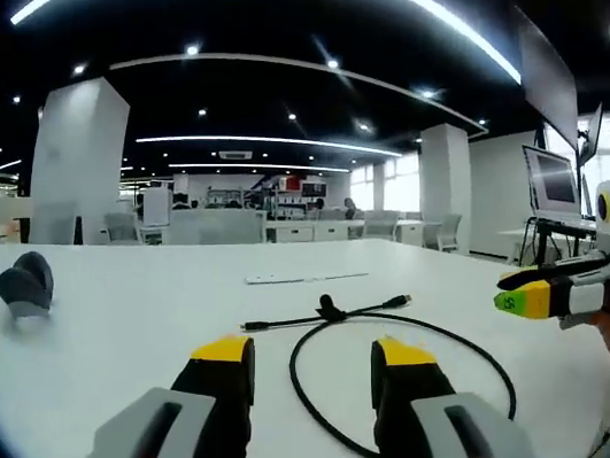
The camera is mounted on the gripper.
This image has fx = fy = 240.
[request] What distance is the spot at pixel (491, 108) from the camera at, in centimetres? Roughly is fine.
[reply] 279cm.
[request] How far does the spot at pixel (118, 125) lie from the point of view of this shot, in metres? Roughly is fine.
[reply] 2.29m.
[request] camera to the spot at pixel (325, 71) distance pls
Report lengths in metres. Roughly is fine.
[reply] 2.78m.
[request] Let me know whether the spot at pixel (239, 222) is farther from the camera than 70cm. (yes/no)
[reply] Yes.
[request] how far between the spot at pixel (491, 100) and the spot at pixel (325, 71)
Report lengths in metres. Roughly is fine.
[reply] 2.67m.
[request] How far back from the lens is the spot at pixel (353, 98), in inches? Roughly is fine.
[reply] 135in.
